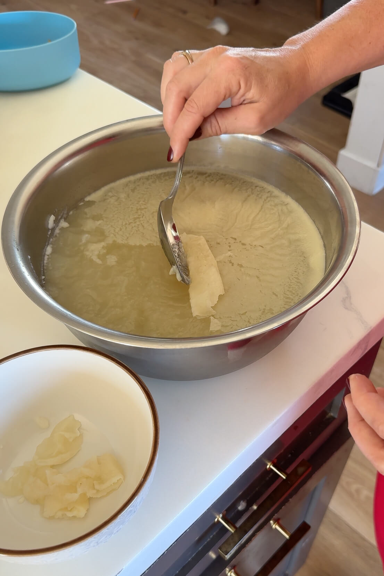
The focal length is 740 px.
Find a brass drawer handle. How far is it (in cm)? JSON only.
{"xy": [260, 511], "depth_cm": 63.3}
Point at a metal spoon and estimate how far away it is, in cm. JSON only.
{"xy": [172, 231], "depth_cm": 65.4}
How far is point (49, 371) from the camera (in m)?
0.550
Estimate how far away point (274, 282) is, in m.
0.629
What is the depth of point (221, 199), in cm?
71.5
